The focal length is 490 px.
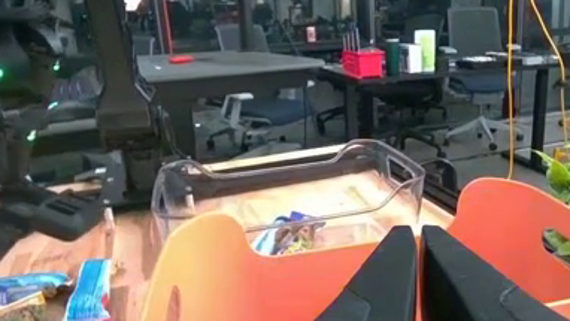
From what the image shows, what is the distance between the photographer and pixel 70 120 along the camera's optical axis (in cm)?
113.9

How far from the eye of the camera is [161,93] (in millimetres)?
1173

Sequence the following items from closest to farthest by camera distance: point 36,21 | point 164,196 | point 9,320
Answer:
point 36,21 → point 9,320 → point 164,196

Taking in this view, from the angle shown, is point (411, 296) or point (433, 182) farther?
point (433, 182)

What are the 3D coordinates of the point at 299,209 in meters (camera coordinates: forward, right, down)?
(0.698, 0.023, 0.070)

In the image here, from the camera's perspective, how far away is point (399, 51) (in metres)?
2.69

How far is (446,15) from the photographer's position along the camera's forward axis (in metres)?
3.28

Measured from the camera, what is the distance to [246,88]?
1.22m

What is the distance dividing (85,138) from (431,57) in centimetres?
207.6

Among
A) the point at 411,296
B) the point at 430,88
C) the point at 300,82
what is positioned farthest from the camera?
the point at 430,88

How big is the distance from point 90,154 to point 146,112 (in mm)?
495

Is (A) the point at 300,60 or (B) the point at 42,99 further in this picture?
(A) the point at 300,60

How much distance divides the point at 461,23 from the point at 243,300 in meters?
3.34

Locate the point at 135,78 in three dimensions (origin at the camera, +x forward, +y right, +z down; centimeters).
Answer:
(67.2, -19.0, -10.7)

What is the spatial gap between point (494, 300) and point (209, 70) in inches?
48.95

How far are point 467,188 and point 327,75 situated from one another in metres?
2.69

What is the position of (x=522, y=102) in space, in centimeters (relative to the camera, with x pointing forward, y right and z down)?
(341.0, 179.5, -44.2)

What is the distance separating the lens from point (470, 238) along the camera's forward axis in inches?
15.72

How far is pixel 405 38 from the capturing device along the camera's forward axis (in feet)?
9.25

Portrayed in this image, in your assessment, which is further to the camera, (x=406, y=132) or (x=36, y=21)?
(x=406, y=132)

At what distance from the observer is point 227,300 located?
38.0 cm

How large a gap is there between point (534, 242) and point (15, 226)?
0.40 metres

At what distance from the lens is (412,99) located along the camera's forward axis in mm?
3355
